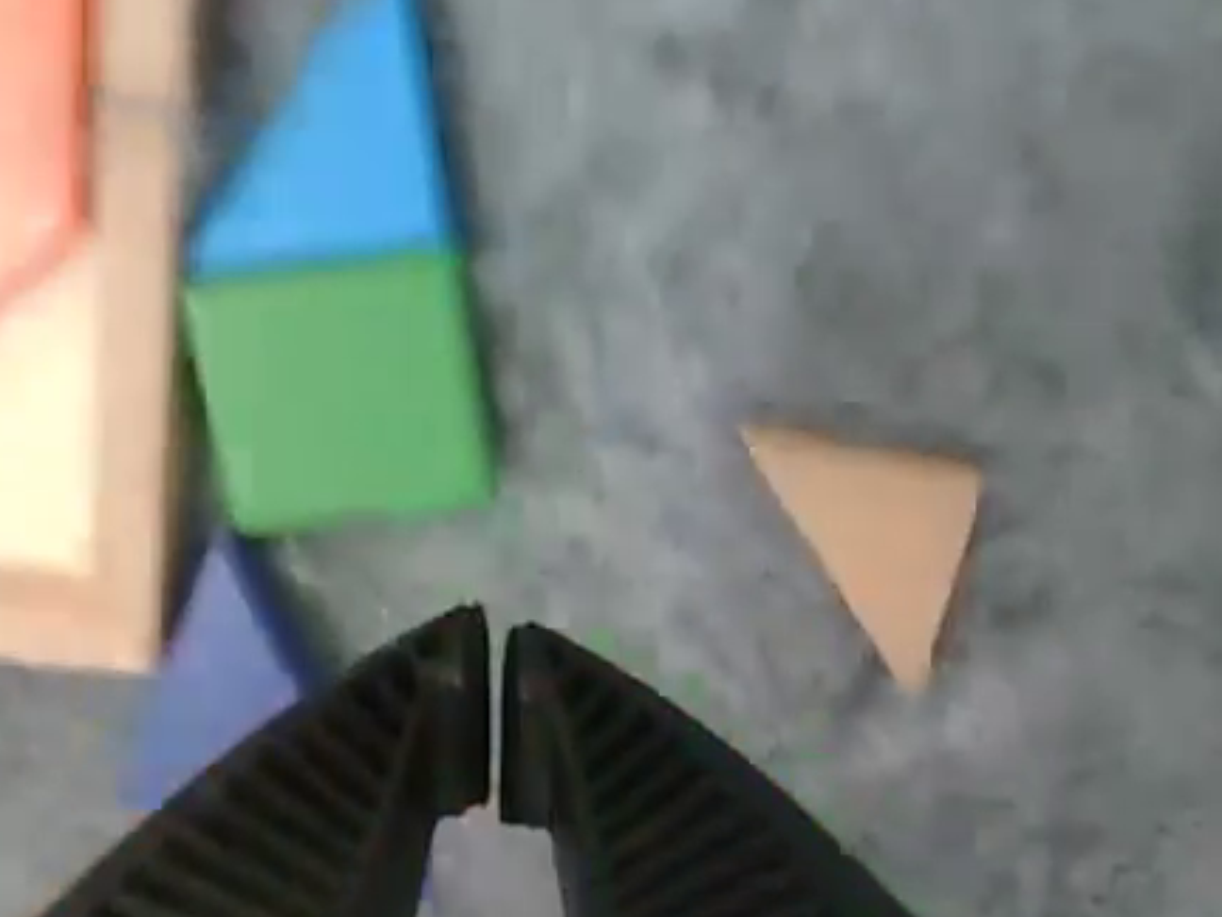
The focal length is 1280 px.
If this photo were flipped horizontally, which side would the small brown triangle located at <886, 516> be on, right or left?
Left
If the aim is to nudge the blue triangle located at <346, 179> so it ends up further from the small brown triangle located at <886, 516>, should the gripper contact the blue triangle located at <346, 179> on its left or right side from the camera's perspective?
Right
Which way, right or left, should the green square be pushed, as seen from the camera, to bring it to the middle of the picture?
Right
